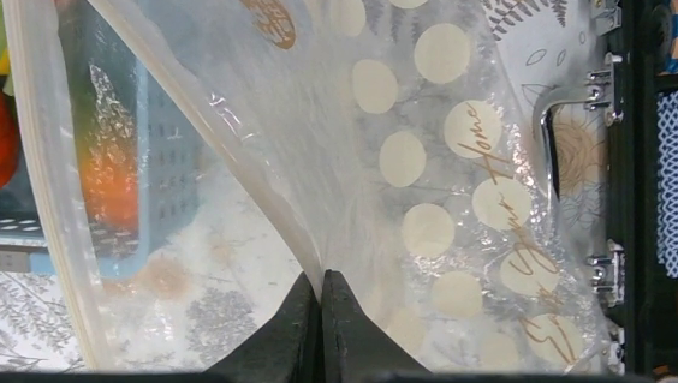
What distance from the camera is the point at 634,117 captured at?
0.262 metres

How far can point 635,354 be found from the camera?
273mm

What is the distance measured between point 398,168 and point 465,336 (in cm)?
11.1

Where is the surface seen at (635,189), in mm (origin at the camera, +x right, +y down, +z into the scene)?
(150, -1, 267)

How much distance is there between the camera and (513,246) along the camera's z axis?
0.304m

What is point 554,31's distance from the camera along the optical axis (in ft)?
0.973

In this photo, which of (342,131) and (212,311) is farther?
(212,311)

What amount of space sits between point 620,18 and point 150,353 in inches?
13.37

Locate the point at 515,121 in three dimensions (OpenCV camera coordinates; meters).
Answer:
(0.100, -0.039, 0.300)

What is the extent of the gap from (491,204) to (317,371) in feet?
0.799

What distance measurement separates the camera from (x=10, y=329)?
35.6cm

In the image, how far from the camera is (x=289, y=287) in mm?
329

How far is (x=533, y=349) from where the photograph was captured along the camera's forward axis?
30.9 centimetres

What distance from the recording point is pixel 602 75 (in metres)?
0.264

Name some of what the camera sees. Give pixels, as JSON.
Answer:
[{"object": "zipper", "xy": [45, 142]}]

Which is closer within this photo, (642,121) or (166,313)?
(642,121)

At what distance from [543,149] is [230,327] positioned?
8.73 inches

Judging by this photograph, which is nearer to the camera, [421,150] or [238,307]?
[421,150]
